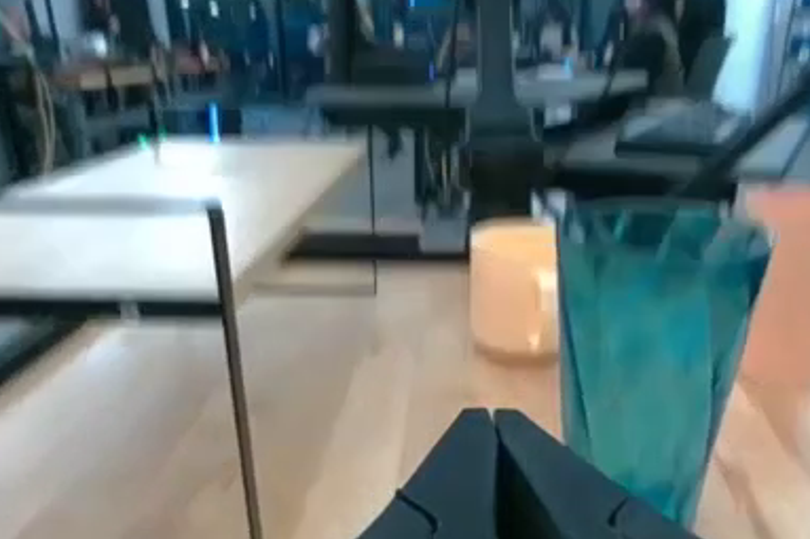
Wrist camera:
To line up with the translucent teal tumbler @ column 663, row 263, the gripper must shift right.
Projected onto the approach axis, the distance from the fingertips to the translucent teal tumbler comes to 15 cm.
